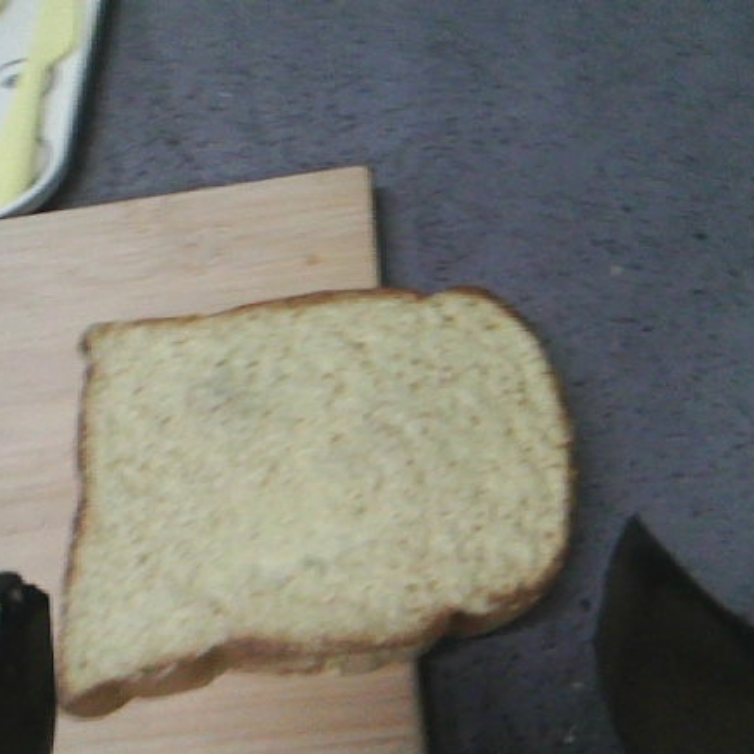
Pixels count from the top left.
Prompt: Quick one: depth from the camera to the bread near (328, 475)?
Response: 238 mm

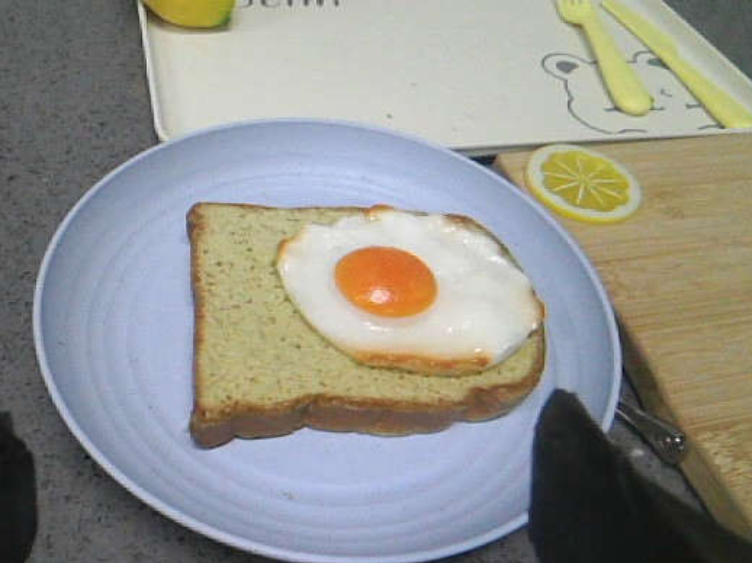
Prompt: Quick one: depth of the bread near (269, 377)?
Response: 256 mm

